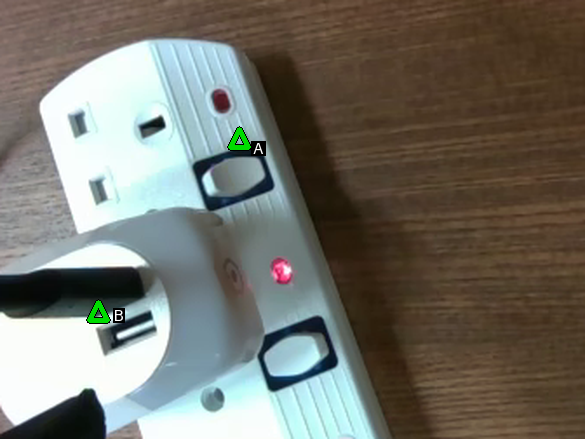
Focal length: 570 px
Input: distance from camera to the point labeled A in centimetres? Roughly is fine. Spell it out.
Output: seventeen centimetres
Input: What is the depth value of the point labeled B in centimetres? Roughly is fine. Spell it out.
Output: thirteen centimetres
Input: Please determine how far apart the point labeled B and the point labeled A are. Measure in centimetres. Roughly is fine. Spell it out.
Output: seven centimetres
